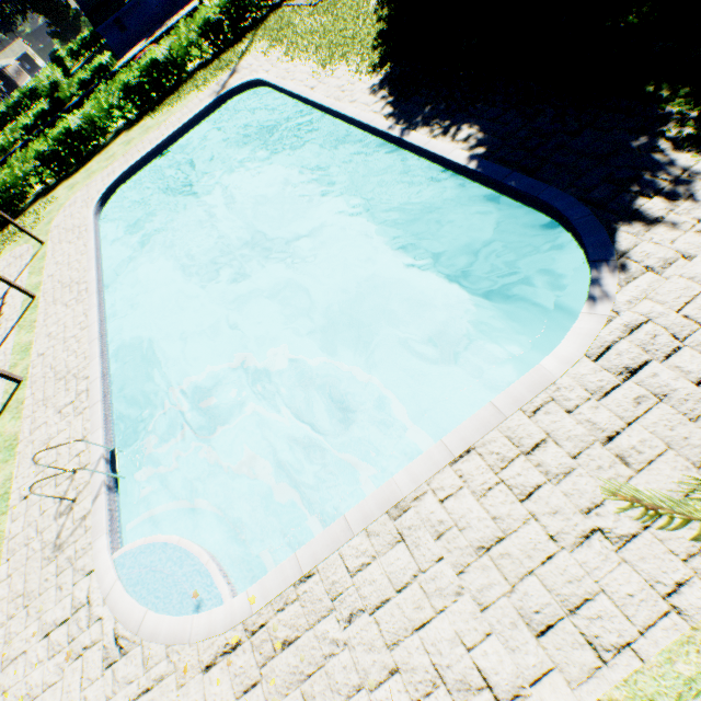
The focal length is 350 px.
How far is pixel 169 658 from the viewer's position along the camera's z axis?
4766mm

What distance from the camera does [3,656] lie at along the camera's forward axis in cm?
586

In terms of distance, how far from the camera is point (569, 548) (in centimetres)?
370

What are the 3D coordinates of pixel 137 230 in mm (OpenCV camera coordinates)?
(-11045, -6218, 18172)

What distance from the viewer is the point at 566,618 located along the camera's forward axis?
3445 mm

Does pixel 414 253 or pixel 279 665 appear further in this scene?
pixel 414 253

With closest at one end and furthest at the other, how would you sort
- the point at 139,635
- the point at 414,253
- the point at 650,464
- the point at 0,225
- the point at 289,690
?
the point at 650,464 < the point at 289,690 < the point at 139,635 < the point at 414,253 < the point at 0,225

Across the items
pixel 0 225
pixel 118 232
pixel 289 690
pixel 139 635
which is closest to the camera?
pixel 289 690

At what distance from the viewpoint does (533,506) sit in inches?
157

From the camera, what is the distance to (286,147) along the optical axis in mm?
18125

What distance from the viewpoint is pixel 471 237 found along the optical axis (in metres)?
9.20

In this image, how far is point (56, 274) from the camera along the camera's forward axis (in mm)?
13844

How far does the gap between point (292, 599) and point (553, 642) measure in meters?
2.96

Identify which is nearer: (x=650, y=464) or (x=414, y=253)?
(x=650, y=464)

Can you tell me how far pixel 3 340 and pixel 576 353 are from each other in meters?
17.4

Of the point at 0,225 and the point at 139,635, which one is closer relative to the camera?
the point at 139,635

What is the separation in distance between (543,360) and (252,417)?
6.50 meters

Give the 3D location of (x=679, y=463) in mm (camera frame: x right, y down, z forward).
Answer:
(3457, 1191, 3682)

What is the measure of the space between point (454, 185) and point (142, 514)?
9.68 meters

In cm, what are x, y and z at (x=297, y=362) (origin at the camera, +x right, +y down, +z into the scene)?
(-144, 31, 948)

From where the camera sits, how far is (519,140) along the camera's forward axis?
710 cm

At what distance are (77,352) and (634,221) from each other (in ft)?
43.1

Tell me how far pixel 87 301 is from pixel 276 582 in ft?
36.8
